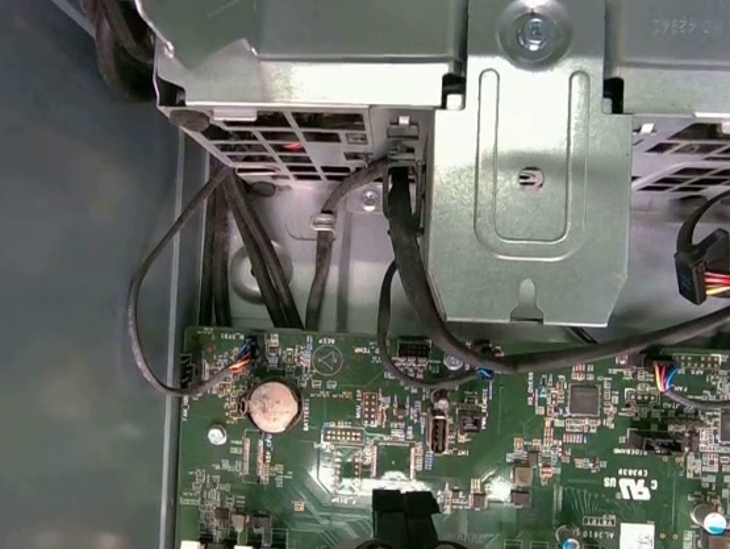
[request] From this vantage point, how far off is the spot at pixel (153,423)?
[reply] 0.195 m
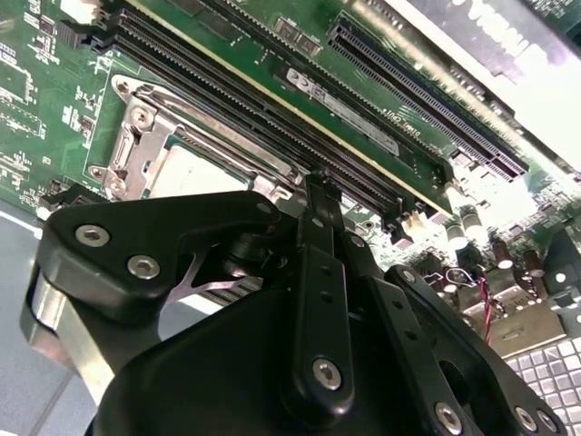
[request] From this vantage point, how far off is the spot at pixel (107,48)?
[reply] 0.127 m
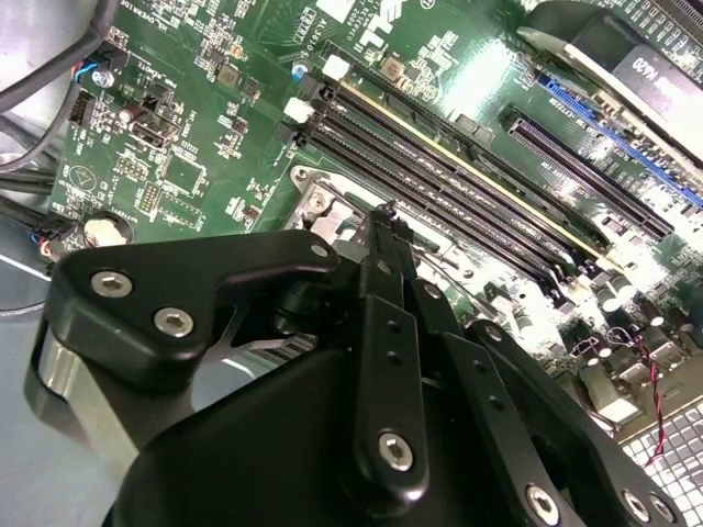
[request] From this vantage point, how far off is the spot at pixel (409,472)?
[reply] 0.062 m
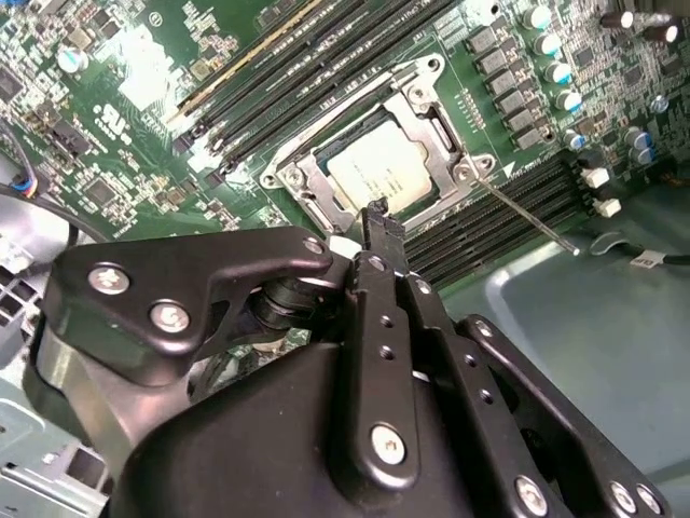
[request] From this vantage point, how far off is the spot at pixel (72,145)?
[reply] 0.201 m
